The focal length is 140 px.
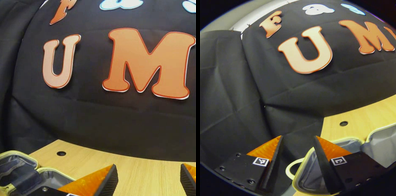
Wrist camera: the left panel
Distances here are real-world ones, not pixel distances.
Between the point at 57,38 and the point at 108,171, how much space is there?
29.36 inches

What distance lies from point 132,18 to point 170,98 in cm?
41.9

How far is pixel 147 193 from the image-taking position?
339 mm

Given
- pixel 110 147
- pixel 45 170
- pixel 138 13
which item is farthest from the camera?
pixel 110 147

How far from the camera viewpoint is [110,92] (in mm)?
555

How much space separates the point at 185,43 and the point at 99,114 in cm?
48.9

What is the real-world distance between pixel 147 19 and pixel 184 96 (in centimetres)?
39.1

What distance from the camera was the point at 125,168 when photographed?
50.9 centimetres

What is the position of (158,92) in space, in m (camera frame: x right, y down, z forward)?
(0.221, -0.026, 0.462)

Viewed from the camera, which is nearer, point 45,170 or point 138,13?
point 45,170

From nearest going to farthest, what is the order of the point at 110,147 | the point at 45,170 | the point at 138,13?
the point at 45,170 → the point at 138,13 → the point at 110,147

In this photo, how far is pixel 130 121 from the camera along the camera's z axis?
545 millimetres

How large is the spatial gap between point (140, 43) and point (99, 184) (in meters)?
0.51

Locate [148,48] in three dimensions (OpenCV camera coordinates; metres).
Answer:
(0.174, -0.214, 0.454)

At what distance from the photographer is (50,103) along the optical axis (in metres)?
0.72

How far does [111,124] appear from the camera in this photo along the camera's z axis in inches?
23.17

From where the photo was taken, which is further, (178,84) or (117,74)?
(117,74)

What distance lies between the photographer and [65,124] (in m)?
0.71

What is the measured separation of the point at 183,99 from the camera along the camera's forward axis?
42.2 cm

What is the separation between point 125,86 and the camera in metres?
0.52

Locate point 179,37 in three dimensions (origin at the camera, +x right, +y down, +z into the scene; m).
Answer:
(0.276, -0.269, 0.392)

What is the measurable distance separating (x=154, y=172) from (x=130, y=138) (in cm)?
20.7

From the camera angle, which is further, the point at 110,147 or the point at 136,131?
the point at 110,147
